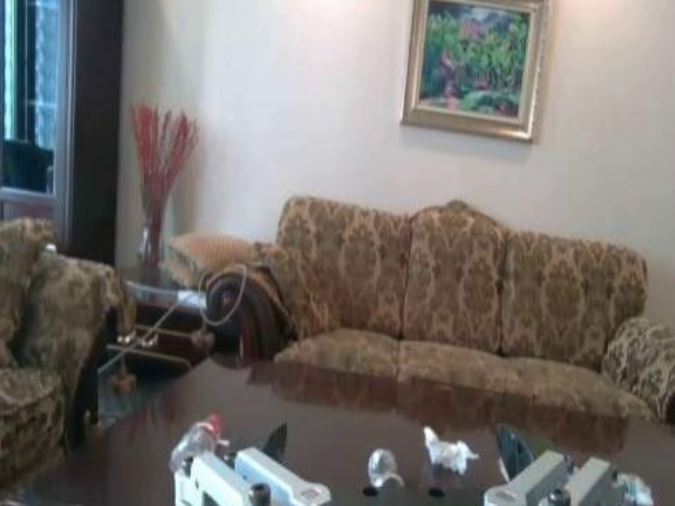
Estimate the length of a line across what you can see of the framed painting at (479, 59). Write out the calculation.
Actual size ≈ 78.0 cm
Opposite edges: (410, 51), (540, 66)
Size in the image = √((540 - 410)² + (66 - 51)²) = 131 px
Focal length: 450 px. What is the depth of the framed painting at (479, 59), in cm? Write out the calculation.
Depth = focal length × actual size / size in the image = 450 × 78.0 / 131 = 267.9 cm
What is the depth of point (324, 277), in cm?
247.7
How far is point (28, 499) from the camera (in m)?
0.688
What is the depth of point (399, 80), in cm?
273.6
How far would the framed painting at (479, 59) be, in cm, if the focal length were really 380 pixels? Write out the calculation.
Depth = focal length × actual size / size in the image = 380 × 78.0 / 131 = 226.3 cm
